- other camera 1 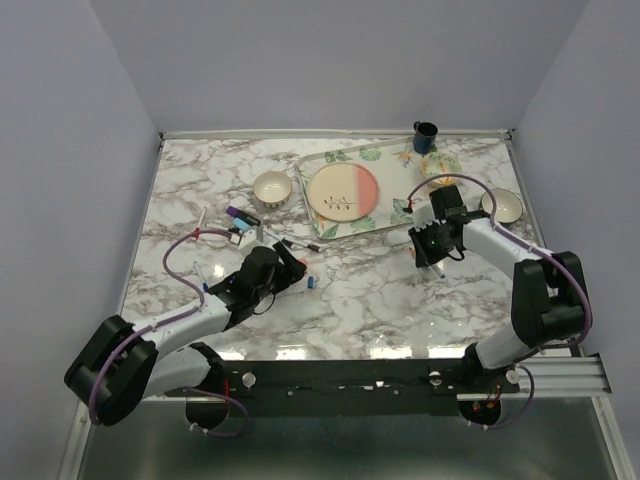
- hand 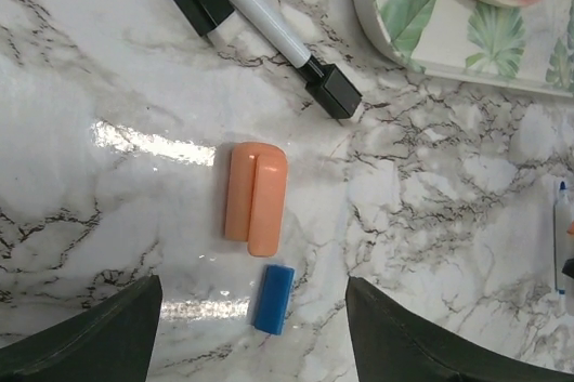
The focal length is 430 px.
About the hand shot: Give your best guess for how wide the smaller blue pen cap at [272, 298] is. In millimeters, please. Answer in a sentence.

The span of the smaller blue pen cap at [272, 298] from edge to edge is 16 mm.

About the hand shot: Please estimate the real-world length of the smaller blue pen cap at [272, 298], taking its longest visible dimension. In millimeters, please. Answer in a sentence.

Tip to tip, the smaller blue pen cap at [272, 298] measures about 31 mm.

